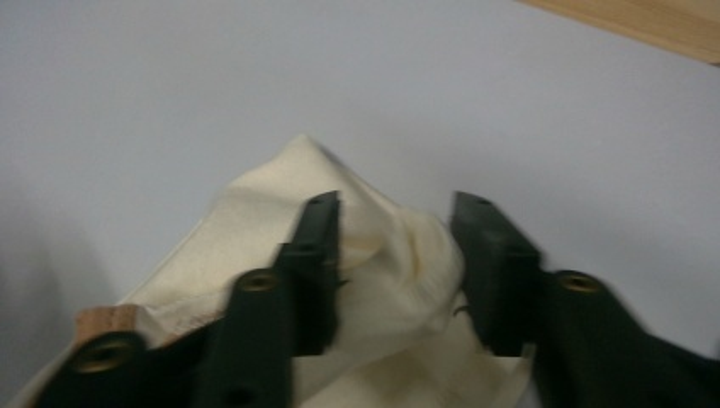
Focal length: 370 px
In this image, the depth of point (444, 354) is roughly 9 cm.
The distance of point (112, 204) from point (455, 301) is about 17 cm.
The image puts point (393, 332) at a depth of 9 cm.
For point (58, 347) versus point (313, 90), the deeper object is point (313, 90).
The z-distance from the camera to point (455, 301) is 9 cm.
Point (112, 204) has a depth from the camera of 18 cm.
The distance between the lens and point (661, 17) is 22 cm.
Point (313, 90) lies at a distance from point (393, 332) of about 15 cm.
